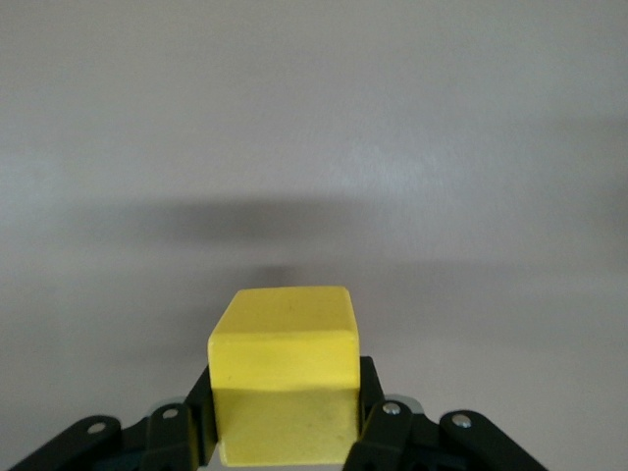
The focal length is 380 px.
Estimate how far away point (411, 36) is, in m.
0.245
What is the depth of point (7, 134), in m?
0.259
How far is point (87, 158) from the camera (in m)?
0.259
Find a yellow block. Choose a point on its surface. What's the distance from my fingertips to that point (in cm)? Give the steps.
Where the fingertips would meet: pixel (291, 375), depth: about 16.4 cm
Yellow block: pixel (285, 378), depth: about 12.0 cm
Ahead = object depth - fingertip depth = 12.0 - 16.4 = -4.4 cm
Right of the fingertips: about 0.1 cm
Down from the fingertips: about -1.5 cm
Straight-line distance = sqrt(ahead^2 + right^2 + down^2) = sqrt((-4.4)^2 + 0.1^2 + (-1.5)^2) = 4.6 cm
